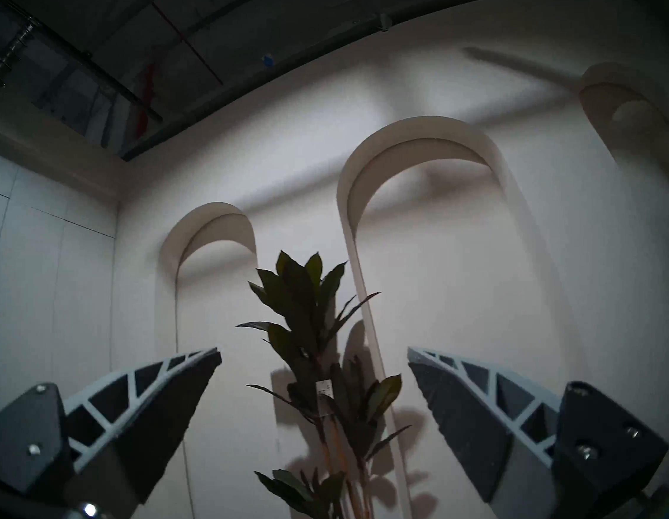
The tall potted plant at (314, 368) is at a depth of 40.9 inches.
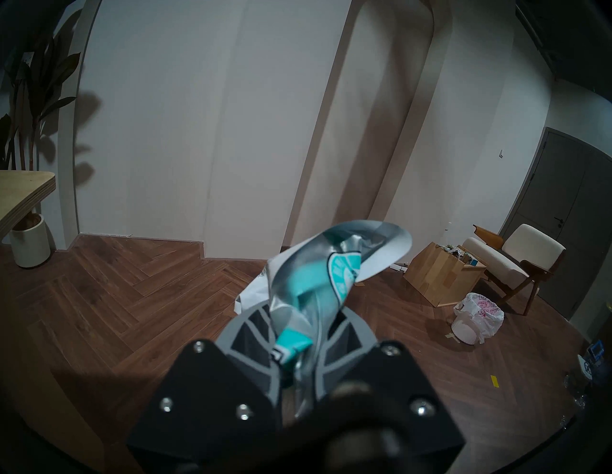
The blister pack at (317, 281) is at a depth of 4.3 inches.
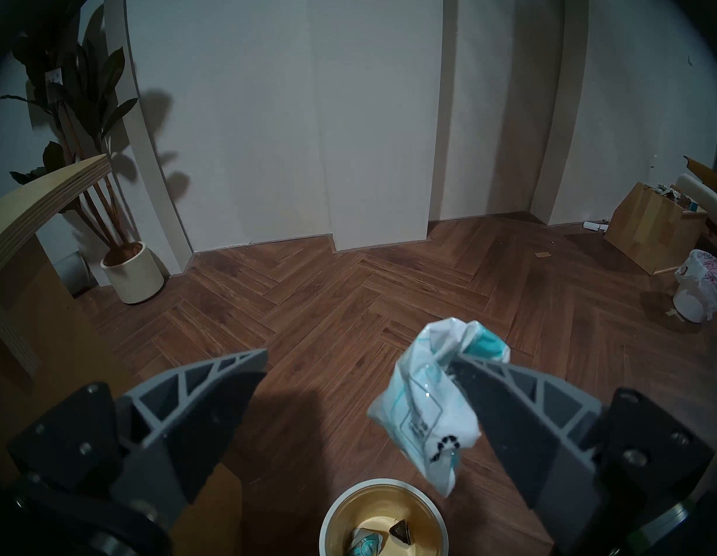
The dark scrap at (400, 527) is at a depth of 19.5 inches.
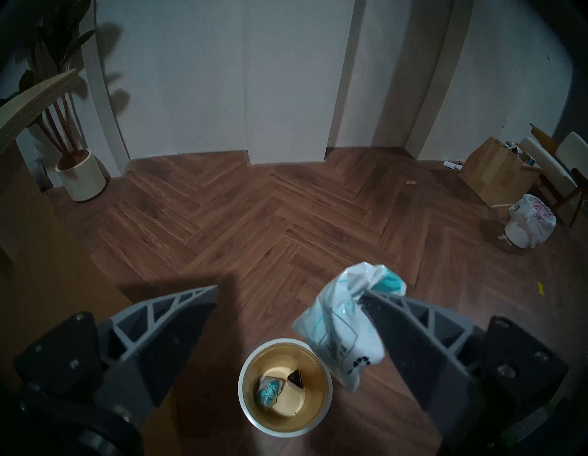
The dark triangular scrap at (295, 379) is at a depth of 22.8 inches.
